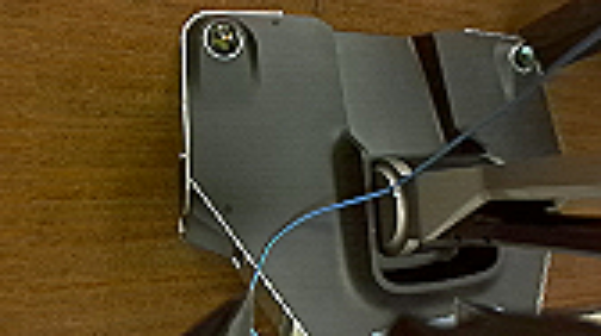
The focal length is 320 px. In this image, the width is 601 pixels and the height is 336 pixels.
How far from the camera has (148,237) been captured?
579mm

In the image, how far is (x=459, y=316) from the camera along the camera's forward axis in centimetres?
14.5

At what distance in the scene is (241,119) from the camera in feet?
1.428

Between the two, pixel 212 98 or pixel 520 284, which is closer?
pixel 212 98

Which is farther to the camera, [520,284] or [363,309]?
[520,284]

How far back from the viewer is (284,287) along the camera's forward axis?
394mm

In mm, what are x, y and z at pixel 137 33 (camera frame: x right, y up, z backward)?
(-326, 270, -650)

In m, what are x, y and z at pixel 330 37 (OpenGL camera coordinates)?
(0.047, 0.201, -0.498)

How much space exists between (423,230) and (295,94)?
0.249 meters

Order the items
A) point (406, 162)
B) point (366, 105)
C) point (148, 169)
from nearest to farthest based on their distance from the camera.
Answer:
point (406, 162) → point (366, 105) → point (148, 169)

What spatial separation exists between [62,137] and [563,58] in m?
0.726

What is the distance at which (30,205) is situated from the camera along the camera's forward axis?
0.586 m

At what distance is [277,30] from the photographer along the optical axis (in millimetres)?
478

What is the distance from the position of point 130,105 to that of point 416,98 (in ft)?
1.820

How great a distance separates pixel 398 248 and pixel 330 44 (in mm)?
313

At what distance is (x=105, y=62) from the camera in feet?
2.077

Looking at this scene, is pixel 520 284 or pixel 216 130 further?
pixel 520 284

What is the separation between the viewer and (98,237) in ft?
1.922

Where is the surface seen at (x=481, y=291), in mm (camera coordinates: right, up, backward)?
(270, -185, -485)

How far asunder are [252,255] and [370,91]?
1.069 ft

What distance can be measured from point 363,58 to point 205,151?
12.38 inches

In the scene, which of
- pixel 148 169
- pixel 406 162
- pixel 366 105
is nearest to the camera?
pixel 406 162

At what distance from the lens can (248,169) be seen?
1.380 ft
